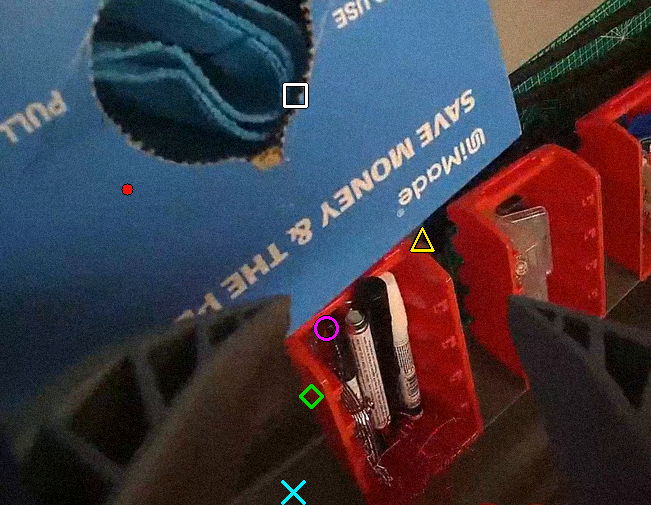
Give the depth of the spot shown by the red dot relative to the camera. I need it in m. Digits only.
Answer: 0.144
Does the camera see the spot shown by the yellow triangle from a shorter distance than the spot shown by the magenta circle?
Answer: No.
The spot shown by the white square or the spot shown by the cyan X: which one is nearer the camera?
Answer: spot shown by the white square
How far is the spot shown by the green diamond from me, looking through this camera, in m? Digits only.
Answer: 0.369
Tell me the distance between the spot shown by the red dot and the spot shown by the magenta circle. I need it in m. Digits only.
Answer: 0.255
